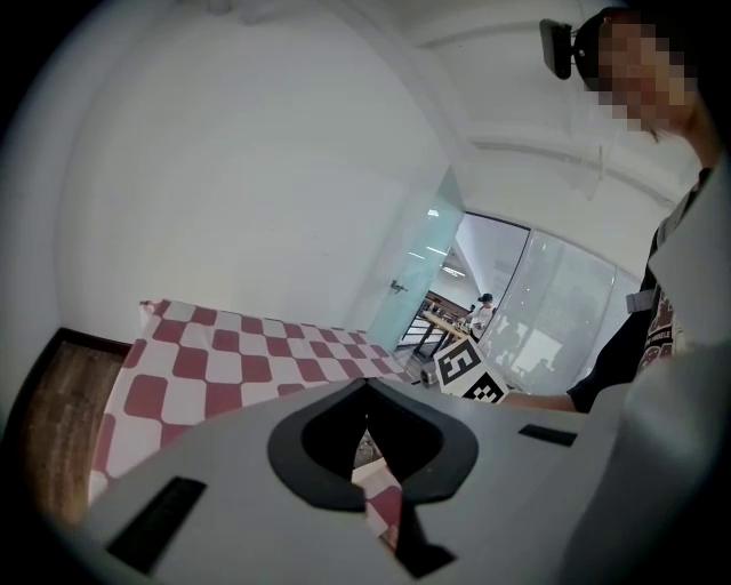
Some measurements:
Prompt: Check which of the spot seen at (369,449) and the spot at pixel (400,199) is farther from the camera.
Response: the spot at pixel (400,199)

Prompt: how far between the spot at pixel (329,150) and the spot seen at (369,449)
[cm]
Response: 134.9 cm

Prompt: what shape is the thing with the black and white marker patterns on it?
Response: it looks like a cube, with flat square faces.

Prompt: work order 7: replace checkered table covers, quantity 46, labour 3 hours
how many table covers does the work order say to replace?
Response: 46 table covers

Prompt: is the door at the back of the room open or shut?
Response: it's open

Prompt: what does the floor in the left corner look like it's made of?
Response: it looks like brown wood or a wood-effect covering.

